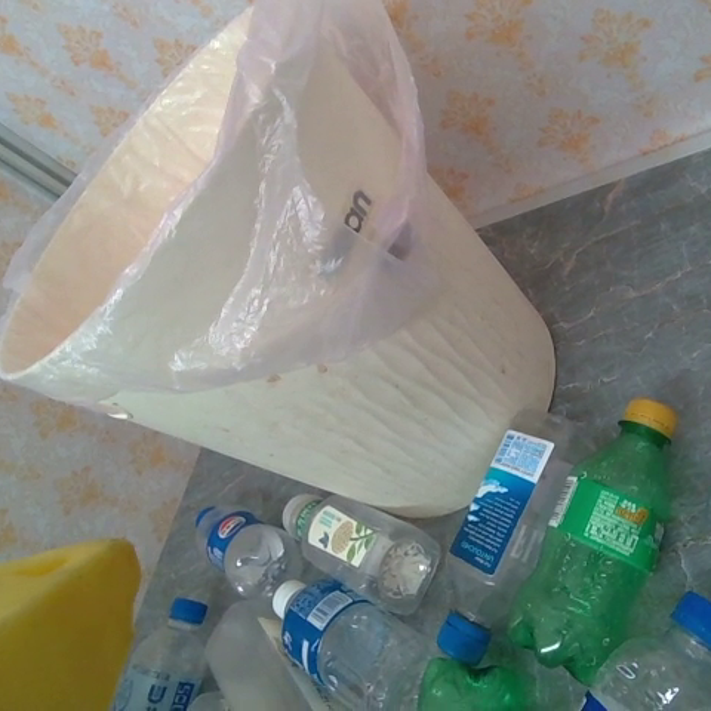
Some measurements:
Query: To slide the green bottle located at 602,535 away from the pinkish liner located at 399,141, which way do I push it, left or right, from the camera's view?
a: left
b: right
Result: b: right
Query: Someone meant to say 'the left one' of the pinkish liner located at 399,141 and the green bottle located at 602,535, as the camera sees them, but said 'the right one' by mistake. Which did they intend, the pinkish liner located at 399,141 or the green bottle located at 602,535?
a: the green bottle
b: the pinkish liner
Result: b: the pinkish liner
